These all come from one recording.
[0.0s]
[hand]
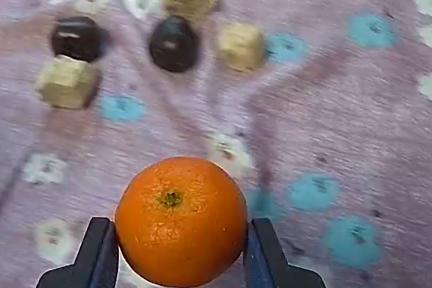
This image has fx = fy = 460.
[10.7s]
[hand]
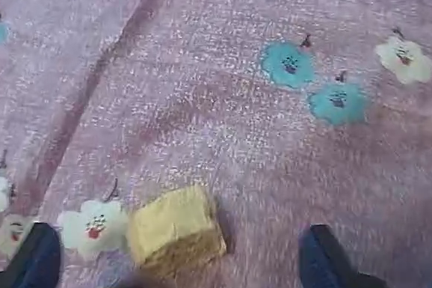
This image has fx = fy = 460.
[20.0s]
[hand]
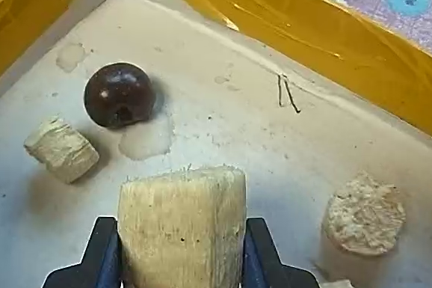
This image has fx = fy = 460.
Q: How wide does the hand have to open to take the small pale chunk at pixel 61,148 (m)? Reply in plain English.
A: About 0.024m, judging by the image.
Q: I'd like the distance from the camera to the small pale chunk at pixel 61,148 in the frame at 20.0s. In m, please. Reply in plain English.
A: I'd say 0.163m.
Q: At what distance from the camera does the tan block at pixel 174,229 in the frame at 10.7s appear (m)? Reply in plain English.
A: Depth: 0.123m.
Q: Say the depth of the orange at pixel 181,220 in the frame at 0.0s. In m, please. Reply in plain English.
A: It's roughly 0.108m from the lens.
